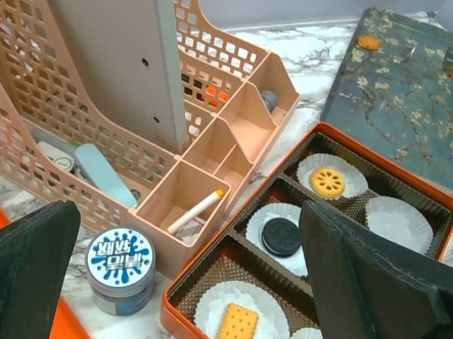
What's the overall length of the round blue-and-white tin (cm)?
around 8.5 cm
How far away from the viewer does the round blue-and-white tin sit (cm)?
around 36.9 cm
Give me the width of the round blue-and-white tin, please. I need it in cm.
around 6.0 cm
